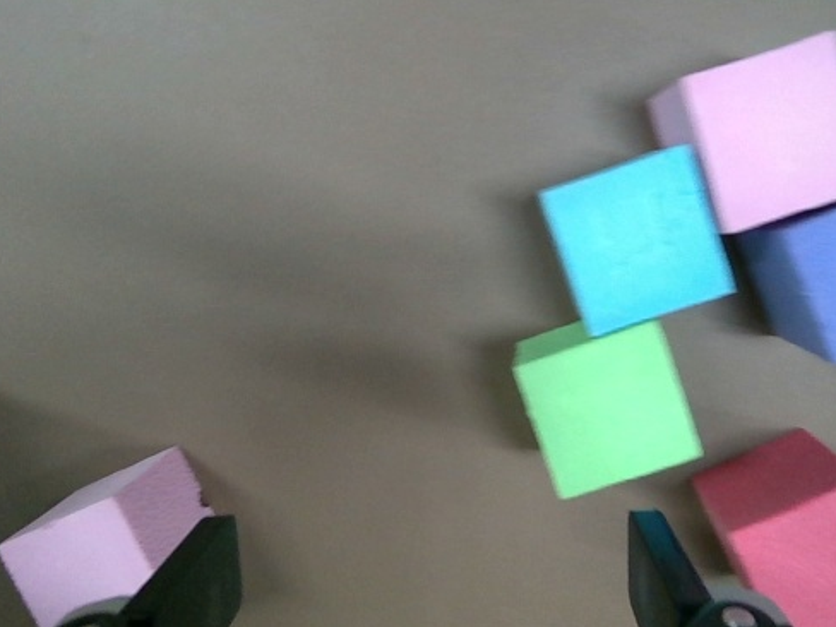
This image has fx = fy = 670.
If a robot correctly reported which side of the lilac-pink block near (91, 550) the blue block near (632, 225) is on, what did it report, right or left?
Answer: right
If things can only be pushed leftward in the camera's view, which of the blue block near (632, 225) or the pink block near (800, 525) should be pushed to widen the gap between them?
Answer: the blue block
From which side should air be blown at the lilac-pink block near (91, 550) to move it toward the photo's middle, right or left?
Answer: left
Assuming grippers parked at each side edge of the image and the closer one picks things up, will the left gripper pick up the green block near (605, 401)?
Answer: no
